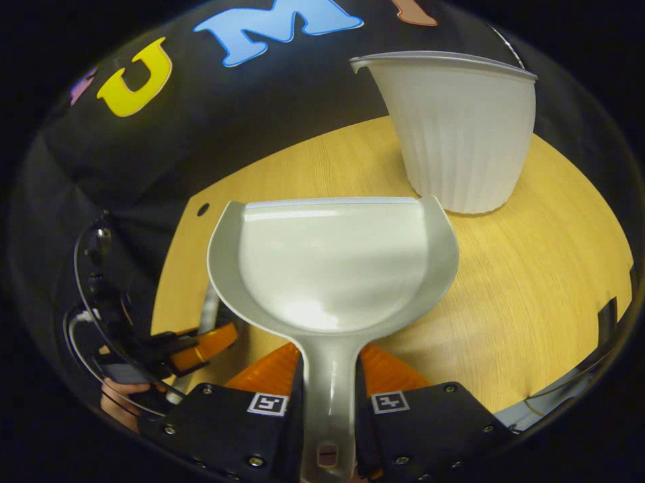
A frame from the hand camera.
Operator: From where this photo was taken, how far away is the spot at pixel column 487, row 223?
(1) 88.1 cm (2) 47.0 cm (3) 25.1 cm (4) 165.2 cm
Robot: (3) 25.1 cm
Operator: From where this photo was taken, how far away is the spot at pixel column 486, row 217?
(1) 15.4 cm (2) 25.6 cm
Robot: (2) 25.6 cm
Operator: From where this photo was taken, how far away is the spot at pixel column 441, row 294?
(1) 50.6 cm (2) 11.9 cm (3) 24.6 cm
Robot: (2) 11.9 cm
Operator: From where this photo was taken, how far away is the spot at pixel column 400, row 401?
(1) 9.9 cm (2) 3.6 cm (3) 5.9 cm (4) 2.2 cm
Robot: (3) 5.9 cm
